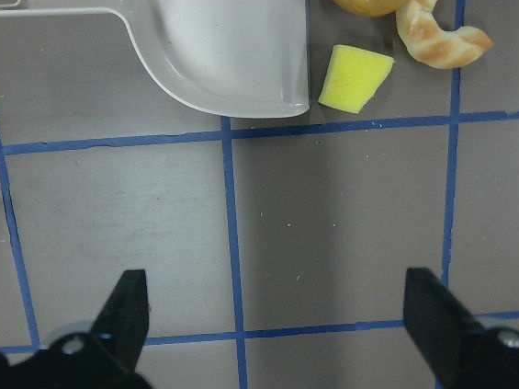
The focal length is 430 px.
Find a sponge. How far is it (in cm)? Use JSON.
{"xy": [357, 71], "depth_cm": 41.1}
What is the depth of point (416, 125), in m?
0.45
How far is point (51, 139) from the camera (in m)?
0.45
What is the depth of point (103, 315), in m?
0.11
